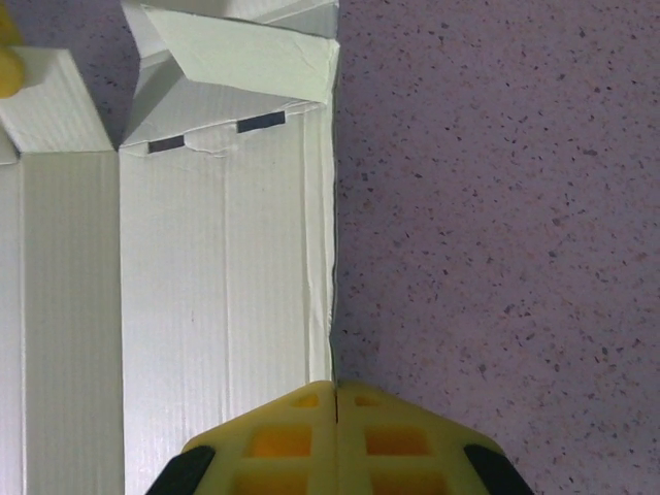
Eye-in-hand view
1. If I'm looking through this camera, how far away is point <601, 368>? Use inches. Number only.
7.4
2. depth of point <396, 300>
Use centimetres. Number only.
20.0
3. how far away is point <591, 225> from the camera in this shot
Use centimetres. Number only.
20.5
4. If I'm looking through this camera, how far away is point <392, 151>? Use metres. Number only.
0.218
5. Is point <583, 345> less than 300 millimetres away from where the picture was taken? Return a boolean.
true
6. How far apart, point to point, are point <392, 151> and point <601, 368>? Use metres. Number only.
0.148
